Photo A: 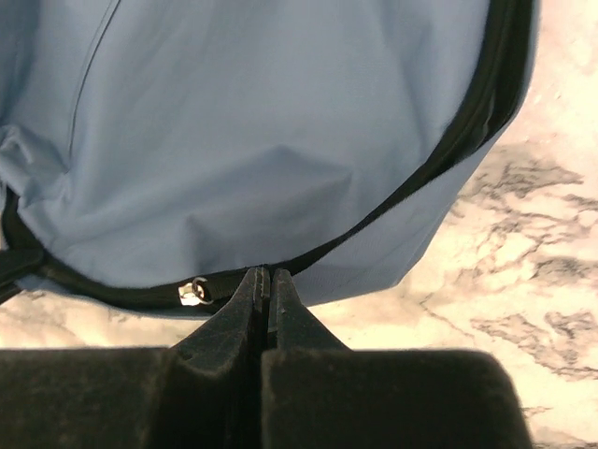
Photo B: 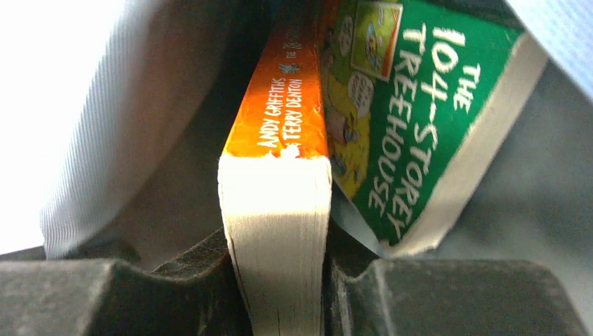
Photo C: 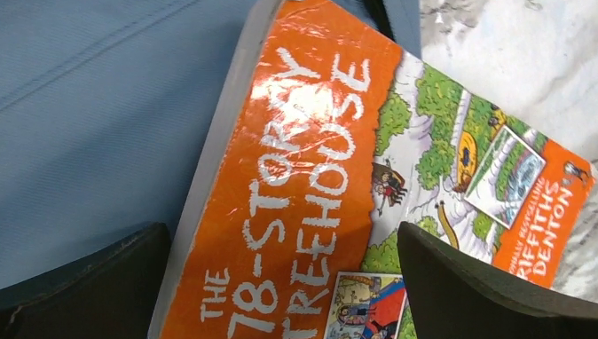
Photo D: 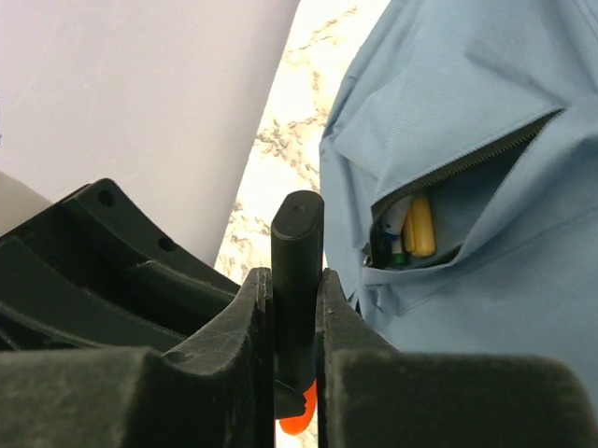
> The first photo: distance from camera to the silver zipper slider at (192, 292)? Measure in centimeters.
26.2 centimeters
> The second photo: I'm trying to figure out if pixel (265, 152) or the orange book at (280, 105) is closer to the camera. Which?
pixel (265, 152)
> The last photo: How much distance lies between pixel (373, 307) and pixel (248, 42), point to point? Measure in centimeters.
52.8 centimeters
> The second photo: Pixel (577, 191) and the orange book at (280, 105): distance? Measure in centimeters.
14.5 centimeters
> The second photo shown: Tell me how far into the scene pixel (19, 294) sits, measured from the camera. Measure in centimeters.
3.2 centimeters
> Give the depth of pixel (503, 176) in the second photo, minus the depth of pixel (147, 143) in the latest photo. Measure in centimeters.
-48.5 centimeters
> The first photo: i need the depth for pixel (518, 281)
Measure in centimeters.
23.9 centimeters
